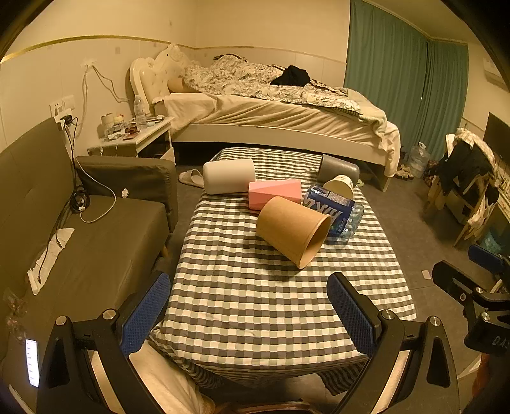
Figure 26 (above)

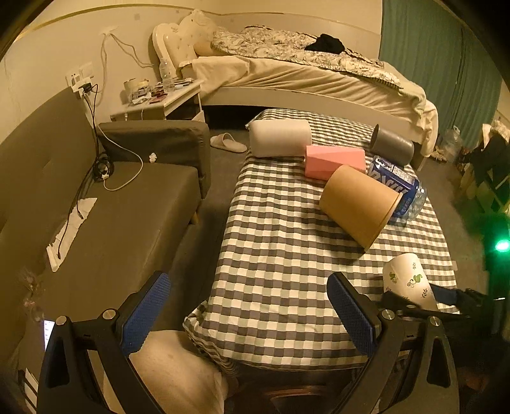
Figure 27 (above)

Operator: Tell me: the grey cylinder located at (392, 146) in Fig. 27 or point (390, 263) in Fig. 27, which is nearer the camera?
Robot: Point (390, 263) in Fig. 27.
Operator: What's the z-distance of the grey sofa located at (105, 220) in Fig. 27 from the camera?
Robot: 20.5 in.
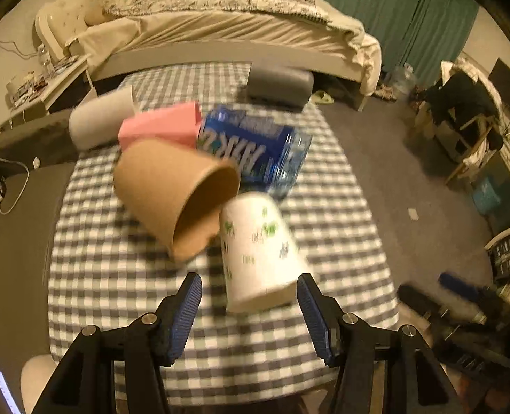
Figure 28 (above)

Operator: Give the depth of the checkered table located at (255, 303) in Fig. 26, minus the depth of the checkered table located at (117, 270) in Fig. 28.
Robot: 2.8 in.
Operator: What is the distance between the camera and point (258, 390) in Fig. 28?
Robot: 5.3 in.
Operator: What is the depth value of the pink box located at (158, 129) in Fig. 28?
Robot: 7.9 in.
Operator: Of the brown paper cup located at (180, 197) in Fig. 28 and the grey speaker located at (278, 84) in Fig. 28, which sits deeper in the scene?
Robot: The grey speaker.
